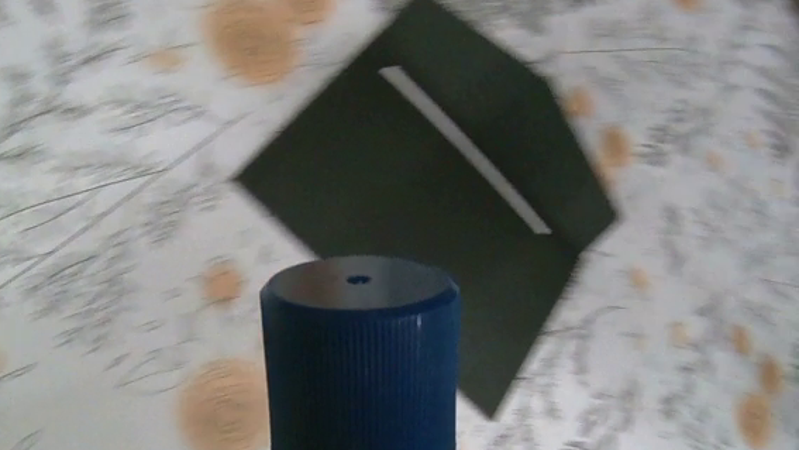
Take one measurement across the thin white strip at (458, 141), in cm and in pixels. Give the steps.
Physical size: about 12.9 cm
Edge pixels: (388, 68), (548, 233)
Apparent size = sqrt((548 - 388)^2 + (233 - 68)^2) = 230 px
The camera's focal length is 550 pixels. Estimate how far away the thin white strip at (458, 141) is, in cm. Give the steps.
Distance = focal length * physical size / apparent size = 550 * 12.9 / 230 = 30.8 cm
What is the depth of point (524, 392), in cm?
29.4
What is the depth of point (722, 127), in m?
0.417
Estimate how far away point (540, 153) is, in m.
0.325
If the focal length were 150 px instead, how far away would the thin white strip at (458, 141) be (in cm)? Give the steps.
Distance = focal length * physical size / apparent size = 150 * 12.9 / 230 = 8.4 cm
